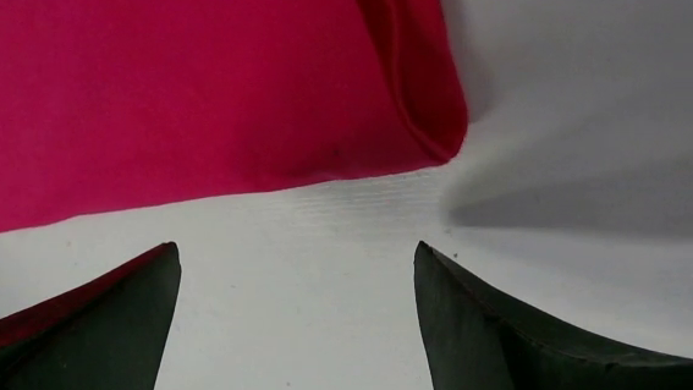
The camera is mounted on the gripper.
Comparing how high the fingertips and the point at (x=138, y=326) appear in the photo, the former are higher.
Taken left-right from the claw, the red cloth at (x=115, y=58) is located 0.064 metres left.
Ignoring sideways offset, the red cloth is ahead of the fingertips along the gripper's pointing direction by 0.063 metres.
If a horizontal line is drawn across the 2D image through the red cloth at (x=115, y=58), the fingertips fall below it.
